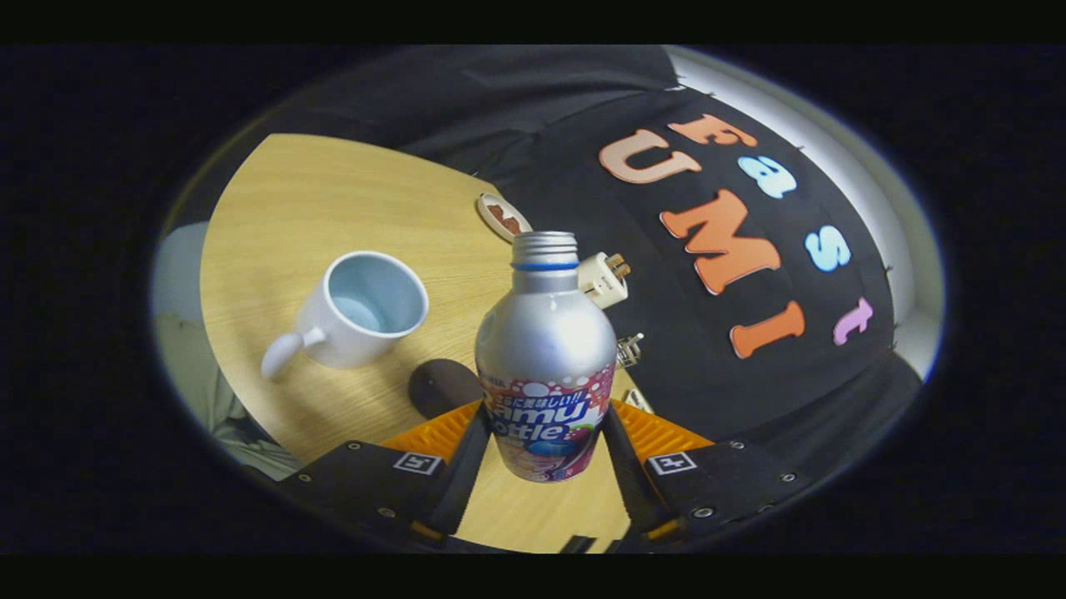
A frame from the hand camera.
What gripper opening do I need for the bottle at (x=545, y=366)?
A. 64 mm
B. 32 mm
A
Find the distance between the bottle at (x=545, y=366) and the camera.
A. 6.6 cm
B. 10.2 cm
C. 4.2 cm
B
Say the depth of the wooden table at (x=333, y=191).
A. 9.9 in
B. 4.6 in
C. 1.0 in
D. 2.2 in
A
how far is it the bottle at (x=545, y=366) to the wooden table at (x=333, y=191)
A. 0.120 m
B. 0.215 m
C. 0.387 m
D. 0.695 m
C
